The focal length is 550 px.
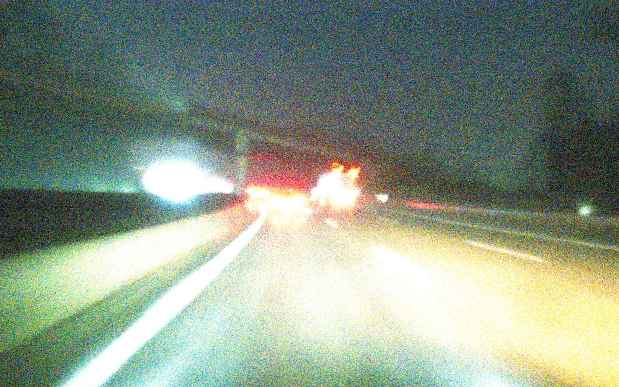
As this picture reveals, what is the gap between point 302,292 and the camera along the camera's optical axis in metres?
8.81

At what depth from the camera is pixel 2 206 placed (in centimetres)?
800

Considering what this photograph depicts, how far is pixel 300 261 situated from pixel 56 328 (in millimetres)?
7105

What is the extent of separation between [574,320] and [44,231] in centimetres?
711

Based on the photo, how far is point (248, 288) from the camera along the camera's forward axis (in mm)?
8990

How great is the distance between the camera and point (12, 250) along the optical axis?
6.17m

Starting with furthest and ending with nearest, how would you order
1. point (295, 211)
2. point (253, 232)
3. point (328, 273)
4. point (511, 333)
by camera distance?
point (295, 211) → point (253, 232) → point (328, 273) → point (511, 333)

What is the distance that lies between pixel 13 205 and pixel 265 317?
14.8ft

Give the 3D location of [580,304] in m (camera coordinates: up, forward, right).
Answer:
(-1.52, 7.84, 3.88)

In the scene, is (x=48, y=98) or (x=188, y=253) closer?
(x=188, y=253)

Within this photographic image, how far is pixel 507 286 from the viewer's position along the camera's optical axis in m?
9.68

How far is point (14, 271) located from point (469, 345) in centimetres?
485

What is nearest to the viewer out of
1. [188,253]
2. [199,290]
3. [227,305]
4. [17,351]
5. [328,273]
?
[17,351]

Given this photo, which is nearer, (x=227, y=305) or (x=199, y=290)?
(x=227, y=305)

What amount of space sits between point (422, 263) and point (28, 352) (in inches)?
361

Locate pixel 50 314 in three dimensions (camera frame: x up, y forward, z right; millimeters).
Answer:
(-1333, 6324, -2986)

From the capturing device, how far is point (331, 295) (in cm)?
857

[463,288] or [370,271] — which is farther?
[370,271]

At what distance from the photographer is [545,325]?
6.61m

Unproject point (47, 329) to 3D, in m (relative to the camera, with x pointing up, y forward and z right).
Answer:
(-1.43, 6.07, -2.90)

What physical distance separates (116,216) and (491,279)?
7269 millimetres

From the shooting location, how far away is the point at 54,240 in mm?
7488

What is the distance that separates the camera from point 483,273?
11.4m
